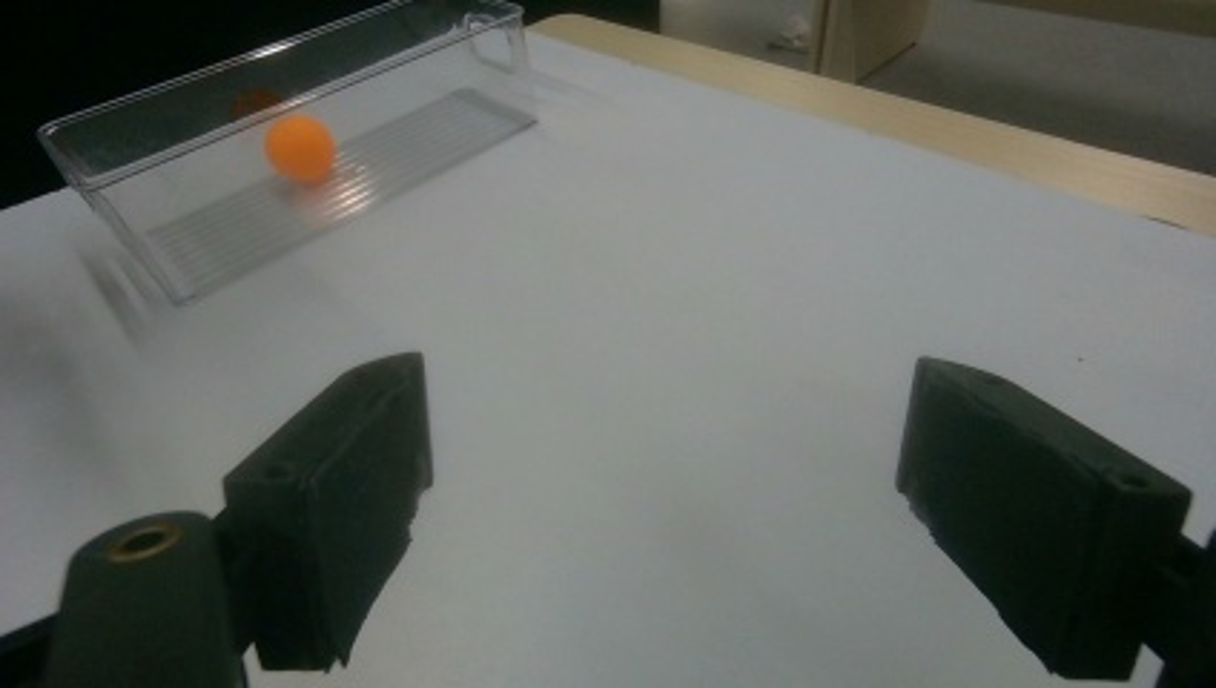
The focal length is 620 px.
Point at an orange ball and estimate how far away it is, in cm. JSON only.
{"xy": [302, 150], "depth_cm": 33.3}
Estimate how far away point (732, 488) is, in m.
0.224
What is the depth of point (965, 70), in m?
1.794
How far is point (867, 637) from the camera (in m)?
0.186
